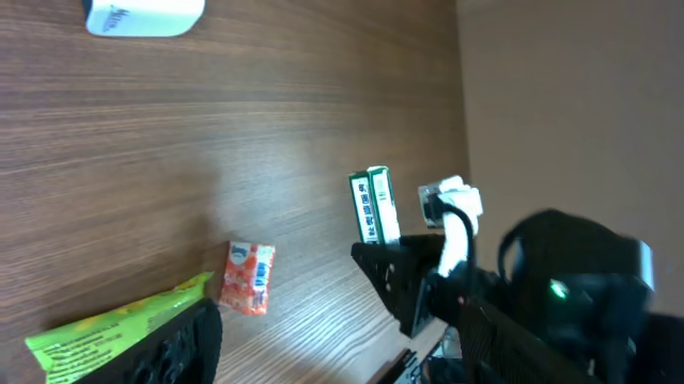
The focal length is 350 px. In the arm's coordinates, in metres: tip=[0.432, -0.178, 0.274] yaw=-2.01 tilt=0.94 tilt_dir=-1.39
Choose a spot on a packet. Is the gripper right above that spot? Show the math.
Packet: at (250, 256)
Spot straight below the gripper: (84, 236)
Gap right in the picture ≈ 0.136 m
Gap up in the picture ≈ -0.026 m
Picture right, in the arm's axes = (cos(yaw), sin(yaw)) = (cos(-2.01), sin(-2.01)) = (-0.425, -0.905)
Picture up, in the arm's axes = (-sin(yaw), cos(yaw)) = (0.905, -0.425)
Move = gap right × picture right + gap up × picture up = 0.136 × (-0.425, -0.905) + (-0.026) × (0.905, -0.425) = (-0.081, -0.112) m
Target = tip + move = (0.432, -0.178) + (-0.081, -0.112) = (0.351, -0.290) m
Distance to move = √((-0.081)² + (-0.112)²) = 0.138 m
Lined up (within 0.02 m)? 0.138 ≥ 0.02, so no
